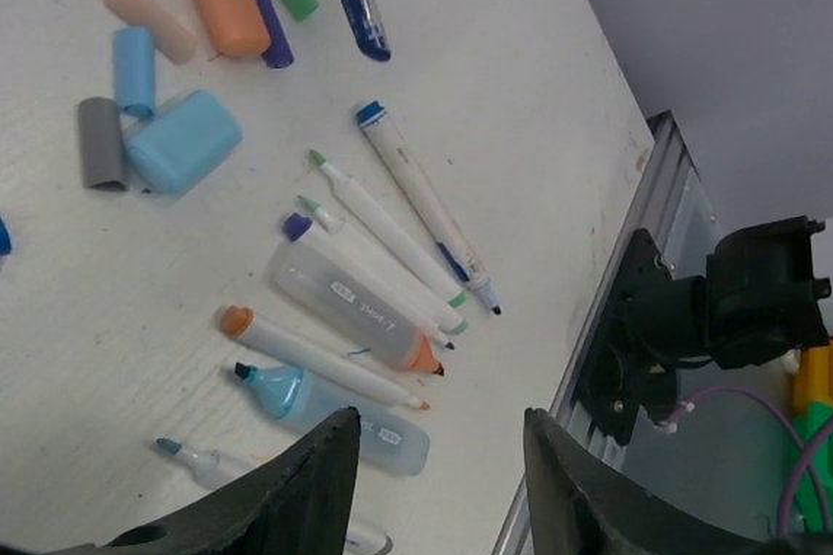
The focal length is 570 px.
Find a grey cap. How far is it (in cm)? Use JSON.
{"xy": [98, 112], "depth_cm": 19.2}
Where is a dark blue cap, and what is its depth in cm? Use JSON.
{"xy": [280, 57], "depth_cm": 25.2}
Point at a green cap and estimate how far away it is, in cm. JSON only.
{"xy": [299, 2], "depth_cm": 26.6}
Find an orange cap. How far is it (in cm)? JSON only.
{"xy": [238, 316], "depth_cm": 21.9}
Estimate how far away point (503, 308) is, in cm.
36.0
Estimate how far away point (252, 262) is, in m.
0.236
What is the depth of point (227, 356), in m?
0.222
